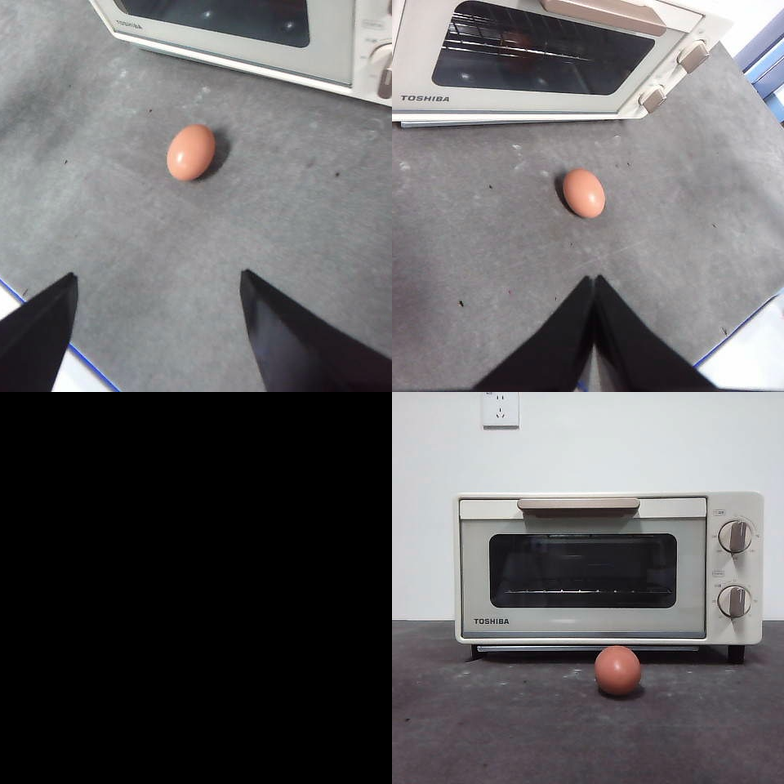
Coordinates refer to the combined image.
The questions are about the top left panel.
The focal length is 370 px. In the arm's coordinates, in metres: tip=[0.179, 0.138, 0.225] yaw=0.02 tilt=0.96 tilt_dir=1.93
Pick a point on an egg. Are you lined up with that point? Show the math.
Egg: pixel (190, 152)
Going straight down, the gripper lands at: (269, 353)
Offset right in the image ~ -0.040 m
Offset up in the image ~ 0.168 m
Image right, in the arm's axes = (cos(yaw), sin(yaw)) = (cos(0.02), sin(0.02)) = (1.000, 0.020)
Image up, in the arm's axes = (-sin(yaw), cos(yaw)) = (-0.020, 1.000)
Move = offset right * image right + offset up * image up = -0.040 * (1.000, 0.020) + 0.168 * (-0.020, 1.000) = (-0.043, 0.167) m
Goal = tip + move = (0.179, 0.138) + (-0.043, 0.167) = (0.136, 0.305) m
Distance to move = sqrt((-0.043)**2 + 0.167**2) = 0.172 m
Lined up (within 0.02 m)? 0.172 >= 0.02, so no
